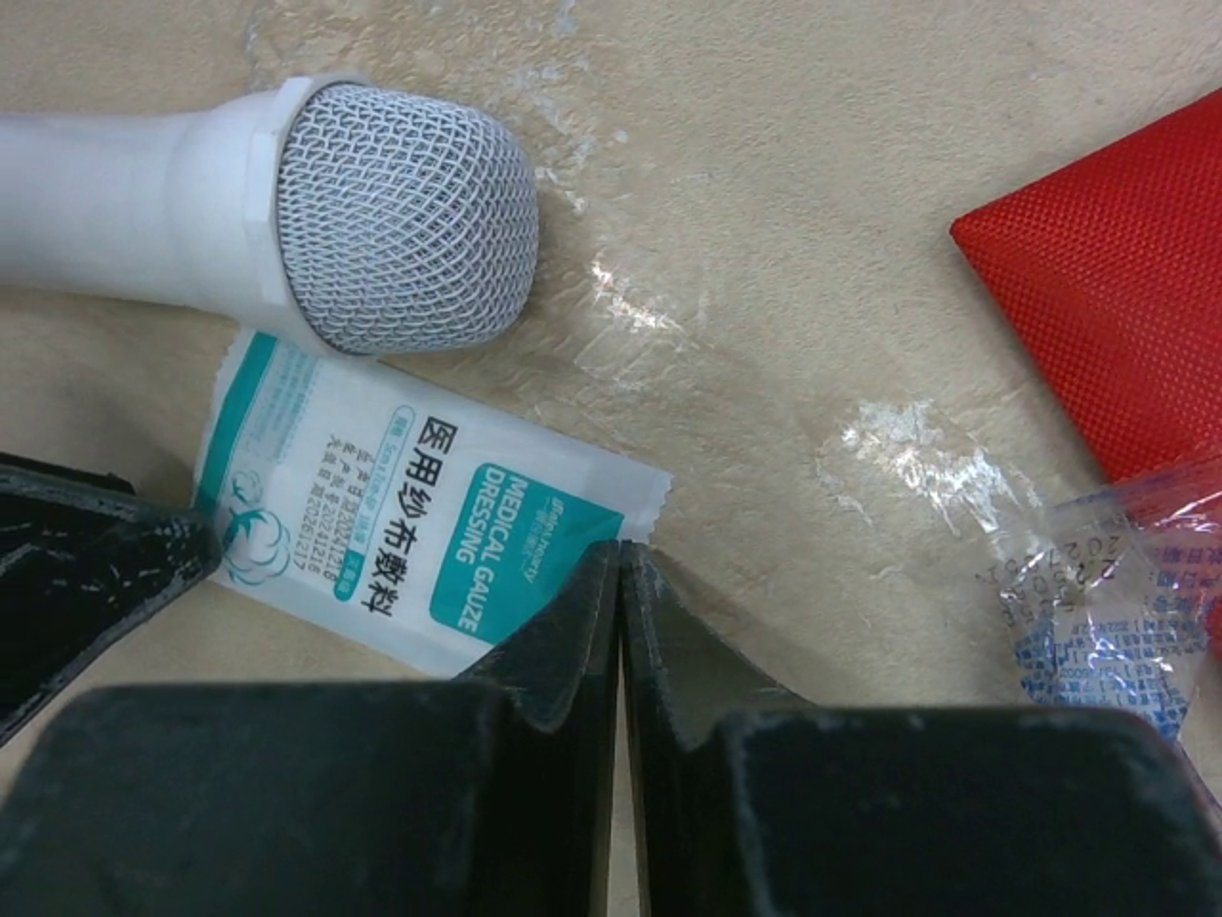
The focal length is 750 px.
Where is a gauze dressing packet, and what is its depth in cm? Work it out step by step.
Position in the image: (384, 507)
Edges: (363, 642), (457, 396)
Span in the image = sqrt((457 - 363)^2 + (642 - 396)^2) = 263 px
Actual span ≈ 5.7 cm
Depth = focal length * actual span / span in the image = 750 * 5.7 / 263 = 16.3 cm
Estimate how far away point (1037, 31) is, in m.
0.137
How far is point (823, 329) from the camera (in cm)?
14.5
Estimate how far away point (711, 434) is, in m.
0.149
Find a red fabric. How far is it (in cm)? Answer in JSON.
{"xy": [1100, 256], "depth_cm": 11.9}
